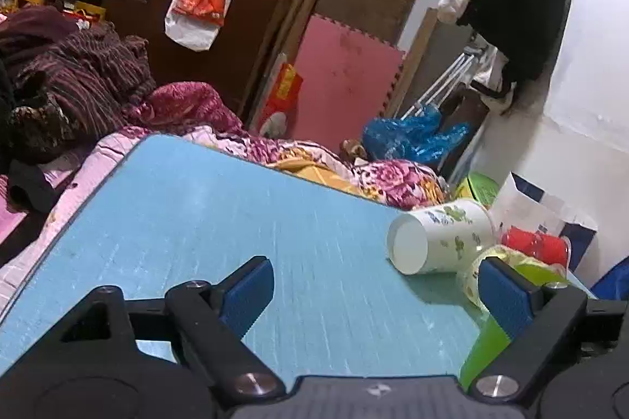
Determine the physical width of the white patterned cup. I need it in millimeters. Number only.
55
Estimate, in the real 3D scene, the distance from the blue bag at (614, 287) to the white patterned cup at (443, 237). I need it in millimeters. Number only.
591
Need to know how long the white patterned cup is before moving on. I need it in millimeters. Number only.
94
